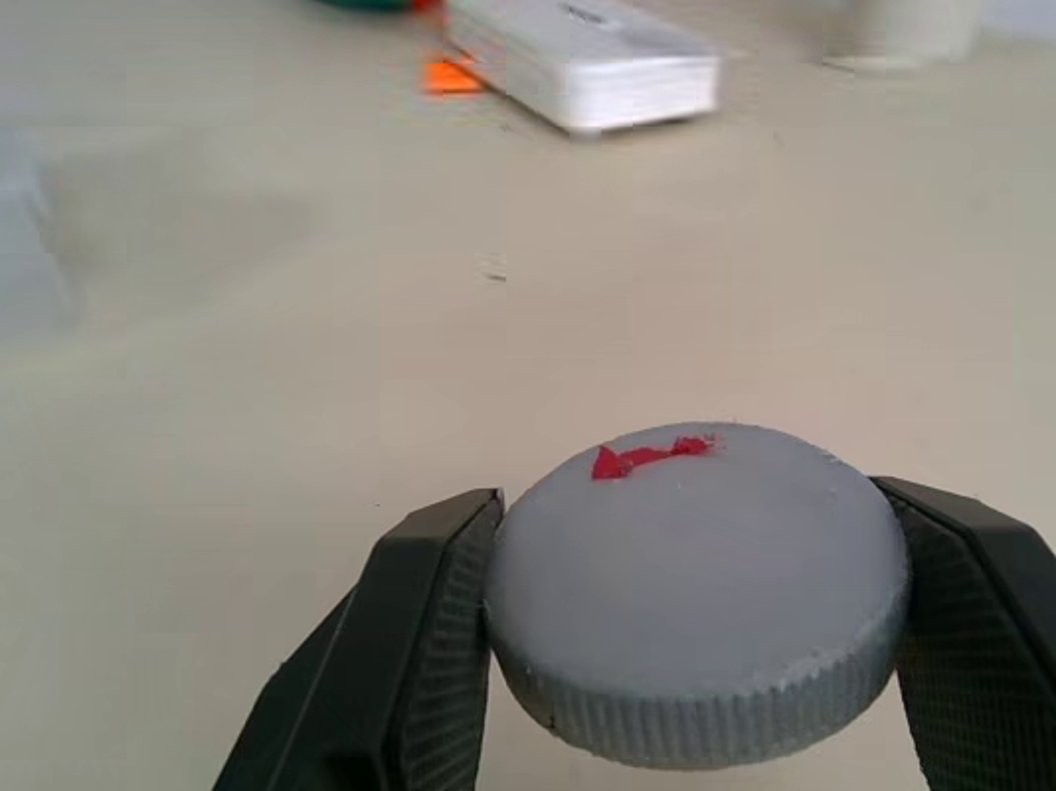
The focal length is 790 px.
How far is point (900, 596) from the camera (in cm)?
7.9
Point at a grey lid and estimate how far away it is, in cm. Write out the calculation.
Location: (693, 582)
Opposite edges: (487, 595), (906, 595)
Apparent size = 906 - 487 = 419 px
Actual size ≈ 4.3 cm
Depth = focal length · actual size / apparent size = 790 · 4.3 / 419 = 8.1 cm
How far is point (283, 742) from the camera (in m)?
0.06
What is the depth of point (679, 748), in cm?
7.0
